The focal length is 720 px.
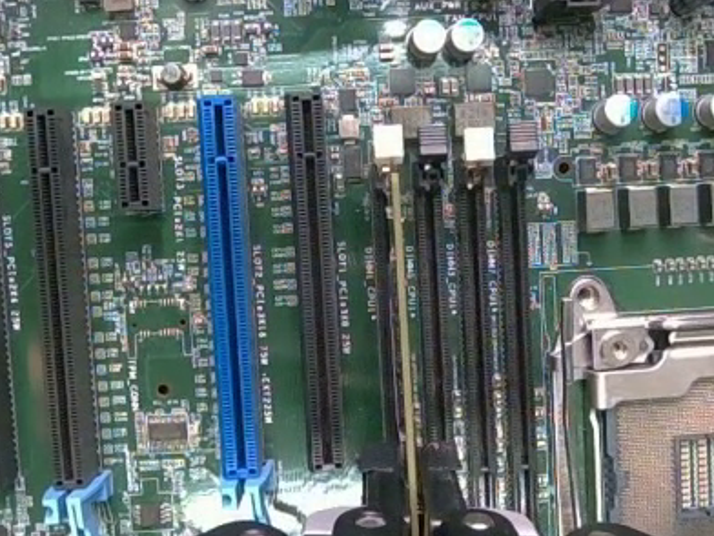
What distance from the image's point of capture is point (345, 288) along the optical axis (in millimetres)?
181

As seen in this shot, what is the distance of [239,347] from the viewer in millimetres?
172

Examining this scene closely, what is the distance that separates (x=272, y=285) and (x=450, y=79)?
68 mm

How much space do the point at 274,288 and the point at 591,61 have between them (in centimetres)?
9.8

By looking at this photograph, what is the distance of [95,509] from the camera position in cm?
17.7

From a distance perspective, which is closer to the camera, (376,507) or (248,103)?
(376,507)

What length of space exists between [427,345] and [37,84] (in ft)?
0.38

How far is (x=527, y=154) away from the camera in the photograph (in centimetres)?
16.2

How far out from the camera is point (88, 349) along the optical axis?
179 millimetres

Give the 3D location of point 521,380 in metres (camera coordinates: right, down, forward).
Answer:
(0.042, 0.028, 0.181)

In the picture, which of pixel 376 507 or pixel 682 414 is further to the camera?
pixel 682 414

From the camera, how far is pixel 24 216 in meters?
0.18

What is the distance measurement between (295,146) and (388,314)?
0.05 meters

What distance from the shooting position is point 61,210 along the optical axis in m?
0.17

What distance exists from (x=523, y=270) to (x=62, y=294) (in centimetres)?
11.3

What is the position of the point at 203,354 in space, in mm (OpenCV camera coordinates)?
(-39, 22, 181)

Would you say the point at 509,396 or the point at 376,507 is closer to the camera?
the point at 376,507

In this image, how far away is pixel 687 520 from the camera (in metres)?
0.18

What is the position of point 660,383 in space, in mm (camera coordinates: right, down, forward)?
(76, 29, 178)

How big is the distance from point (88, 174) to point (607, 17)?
0.445 ft

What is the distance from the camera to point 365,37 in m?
0.18
